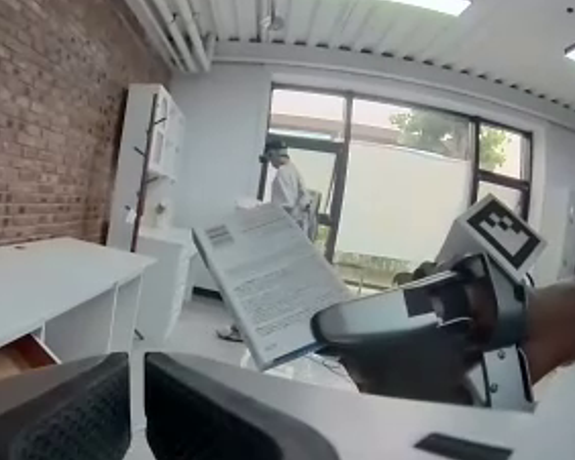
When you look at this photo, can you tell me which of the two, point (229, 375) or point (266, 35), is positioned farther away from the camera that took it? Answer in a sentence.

Point (266, 35) is the more distant one.

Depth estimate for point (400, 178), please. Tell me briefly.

Roughly 3.83 m.

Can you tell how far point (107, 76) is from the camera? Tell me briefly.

1.65 m or so.

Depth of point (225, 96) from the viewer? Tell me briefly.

About 3.22 m from the camera.

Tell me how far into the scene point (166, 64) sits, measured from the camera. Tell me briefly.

2.81 m from the camera.

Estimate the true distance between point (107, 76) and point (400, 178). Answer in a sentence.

My estimate is 3.30 m.

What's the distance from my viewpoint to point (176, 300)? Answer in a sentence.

That's 2.14 m.

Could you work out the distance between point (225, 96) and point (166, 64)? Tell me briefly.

Roughly 0.74 m in a straight line.

